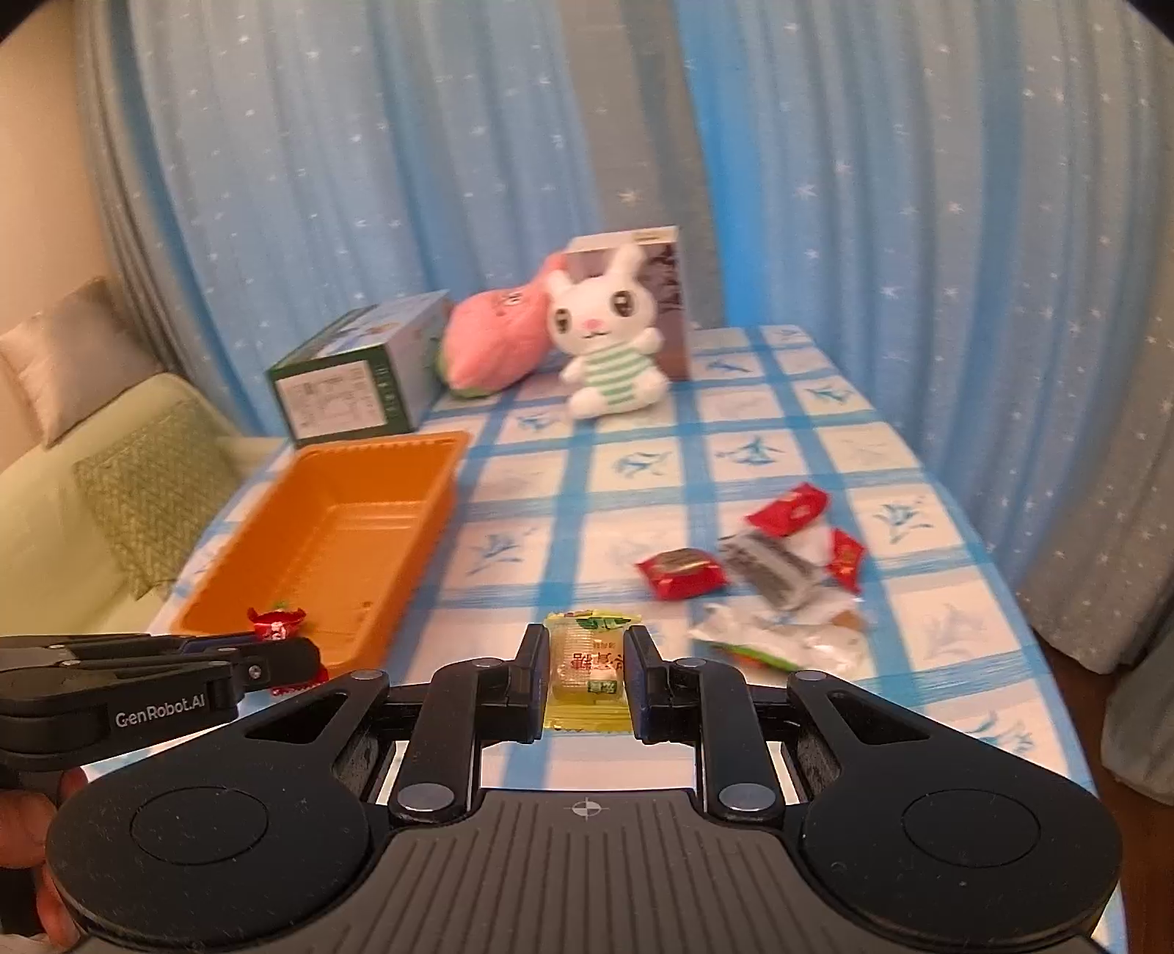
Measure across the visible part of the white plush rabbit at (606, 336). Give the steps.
Real span ≈ 15.7 cm
Endpoints: (592, 277), (625, 411)
Span in pixels = √((625 - 592)² + (411 - 277)²) = 138 px
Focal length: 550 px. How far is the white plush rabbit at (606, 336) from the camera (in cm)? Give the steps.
Depth = focal length × real span / span in pixels = 550 × 15.7 / 138 = 62.6 cm
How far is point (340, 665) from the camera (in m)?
0.314
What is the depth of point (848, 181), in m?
0.607
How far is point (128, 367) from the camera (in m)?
1.110
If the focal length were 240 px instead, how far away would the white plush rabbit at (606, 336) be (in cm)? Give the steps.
Depth = focal length × real span / span in pixels = 240 × 15.7 / 138 = 27.3 cm
